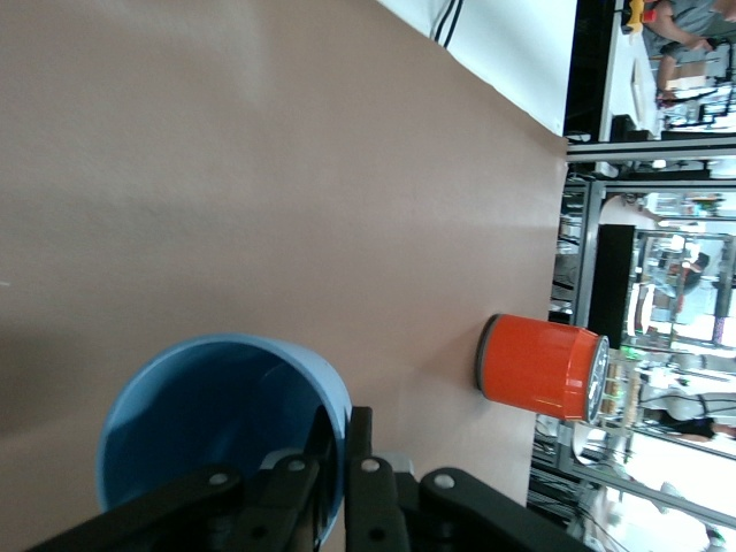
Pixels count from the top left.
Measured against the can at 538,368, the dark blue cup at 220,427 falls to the left in the image.
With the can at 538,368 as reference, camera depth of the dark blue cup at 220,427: closer.
